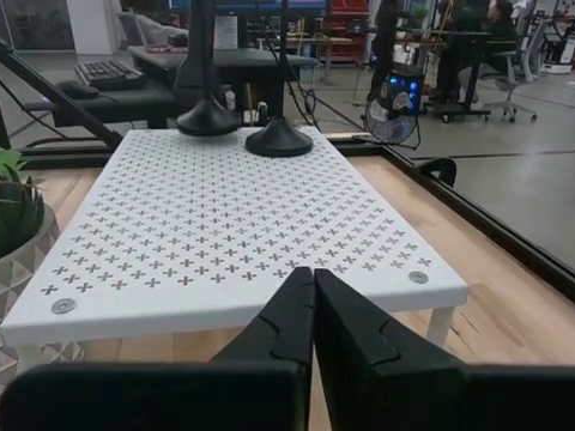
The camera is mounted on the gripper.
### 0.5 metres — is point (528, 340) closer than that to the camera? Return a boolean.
true

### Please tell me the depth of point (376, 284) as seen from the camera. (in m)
From the viewpoint of this photo, point (376, 284) is 0.196 metres away.

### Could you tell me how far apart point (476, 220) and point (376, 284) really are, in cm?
Point (376, 284) lies at a distance from point (476, 220) of about 42.7 centimetres.

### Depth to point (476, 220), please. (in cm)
Along the camera's viewing axis, point (476, 220) is 55.8 centimetres out.

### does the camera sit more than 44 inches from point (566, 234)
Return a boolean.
true

